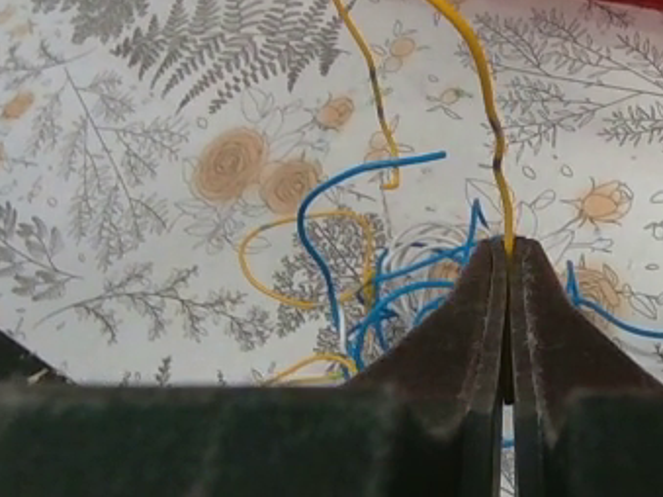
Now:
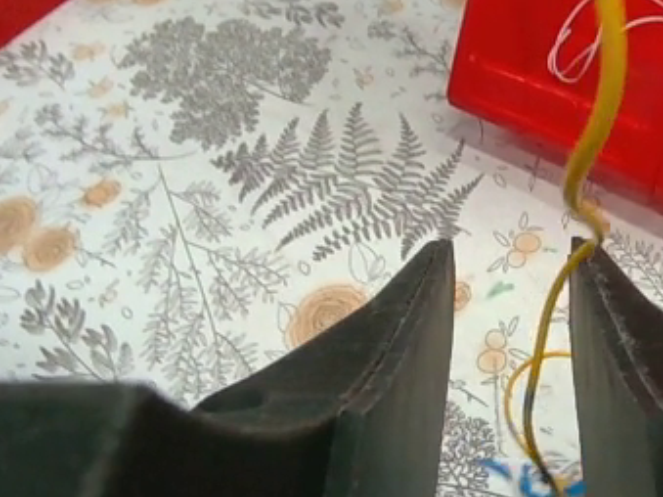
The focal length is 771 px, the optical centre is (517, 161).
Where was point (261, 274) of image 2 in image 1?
[164, 138]
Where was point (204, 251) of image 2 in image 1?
[113, 131]
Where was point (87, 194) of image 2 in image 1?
[5, 110]
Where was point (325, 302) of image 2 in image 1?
[223, 147]
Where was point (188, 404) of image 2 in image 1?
[113, 264]
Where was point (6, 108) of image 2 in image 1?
out of view
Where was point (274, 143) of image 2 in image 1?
[165, 20]
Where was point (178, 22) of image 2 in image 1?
out of view
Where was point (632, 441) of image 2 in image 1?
on the gripper
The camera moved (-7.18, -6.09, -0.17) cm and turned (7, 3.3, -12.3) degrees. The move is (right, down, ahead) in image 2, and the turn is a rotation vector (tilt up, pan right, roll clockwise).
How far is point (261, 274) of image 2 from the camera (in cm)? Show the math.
Same point in image 1: (164, 138)
Lens distortion: small
Corrected for the turn = (164, 138) rotated by (-7, -3.3, 12.3) degrees = (113, 151)
Parallax in x = 113 - 261 = -148 px
Pixels from centre = 113 - 517 = -404 px
Depth = (focal length × move right - pixels from centre × move ahead) / parallax = (771 × (-7.18) - (-404) × (-0.17)) / (-148) = (-5535.78 - 68.68) / (-148) = -5604.46 / (-148) = 37.9 cm
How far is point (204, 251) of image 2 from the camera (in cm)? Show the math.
Same point in image 1: (113, 131)
Lens distortion: small
Corrected for the turn = (113, 131) rotated by (-7, -3.3, 12.3) degrees = (63, 132)
Parallax in x = 63 - 204 = -141 px
Pixels from centre = 63 - 517 = -454 px
Depth = (focal length × move right - pixels from centre × move ahead) / parallax = (771 × (-7.18) - (-454) × (-0.17)) / (-141) = (-5535.78 - 77.18) / (-141) = -5612.96 / (-141) = 39.8 cm
